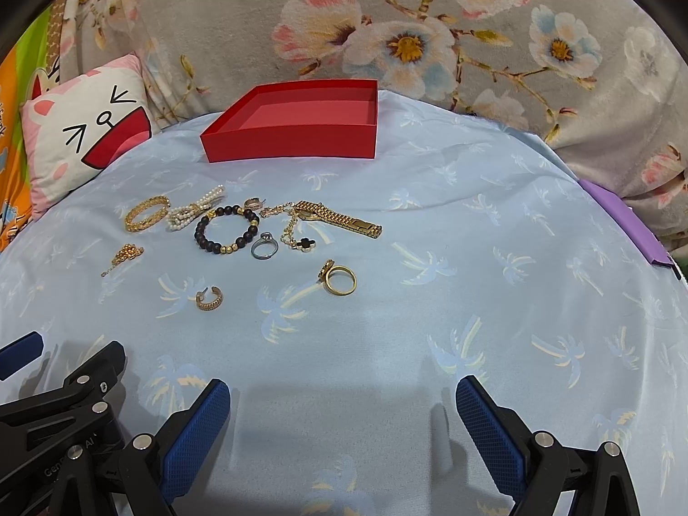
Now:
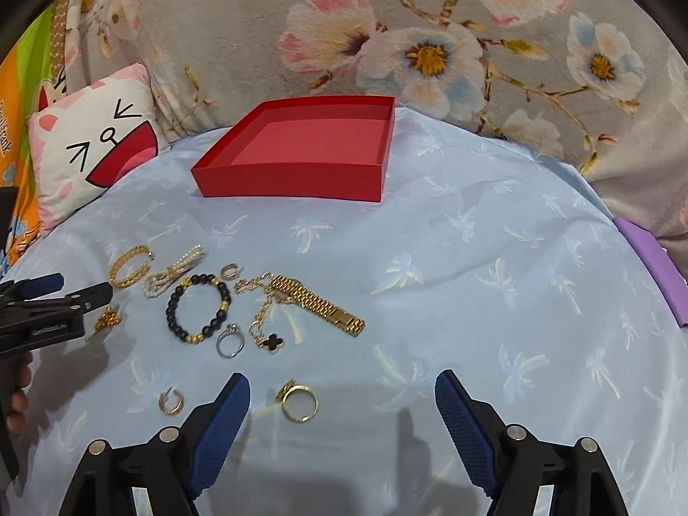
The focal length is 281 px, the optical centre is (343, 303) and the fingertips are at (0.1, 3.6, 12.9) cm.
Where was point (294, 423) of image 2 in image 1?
[338, 296]
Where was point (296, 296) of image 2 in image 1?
[320, 213]
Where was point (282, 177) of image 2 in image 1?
[288, 138]
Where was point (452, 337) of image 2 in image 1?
[453, 239]
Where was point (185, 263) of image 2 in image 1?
[208, 200]
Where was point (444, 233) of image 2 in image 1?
[431, 180]
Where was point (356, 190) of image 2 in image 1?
[353, 148]
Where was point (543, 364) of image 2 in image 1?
[531, 262]
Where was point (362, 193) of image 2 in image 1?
[358, 151]
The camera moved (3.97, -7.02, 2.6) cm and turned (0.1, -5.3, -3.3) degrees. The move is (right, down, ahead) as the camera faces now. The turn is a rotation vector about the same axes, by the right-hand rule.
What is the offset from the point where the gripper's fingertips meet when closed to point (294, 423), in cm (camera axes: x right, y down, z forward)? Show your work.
Same point in image 1: (338, 296)
Lens distortion: too large to triangulate
Depth ≈ 14.5 cm
Right of the camera ≈ -2.7 cm
Down from the camera ≈ 6.7 cm
From the fingertips = (right, down, depth) − fingertips = (-2.7, 6.7, 14.5) − (0.1, 3.6, 12.9) = (-2.8, 3.1, 1.6) cm
Would the fingertips close on that exact spot? no
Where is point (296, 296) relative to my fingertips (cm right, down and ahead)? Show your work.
Same point in image 1: (320, 213)
Lens distortion: small
Without the rotation = (320, 213) rotated by (-0.1, 5.3, 3.3) degrees = (351, 213)
Shift in y = 213 − 296 = -83 px
Pixels from centre = 213 − 303 = -90 px
Depth = (focal length × move down − pixels from centre × move ahead) / shift = (281 × (-7.02) − (-90) × 2.6) / (-83) = (-1972.62 − (-234)) / (-83) = -1738.62 / (-83) = 20.9 cm
Right of the camera = (x − centre x) × depth / focal length = (296 − 343) × 20.9 / 281 = -3.5 cm
Down from the camera = (y − centre y) × depth / focal length = (296 − 303) × 20.9 / 281 = -0.5 cm
From the fingertips = (right, down, depth) − fingertips = (-3.5, -0.5, 20.9) − (0.1, 3.6, 12.9) = (-3.6, -4.1, 8.0) cm
Would the fingertips close on that exact spot? no
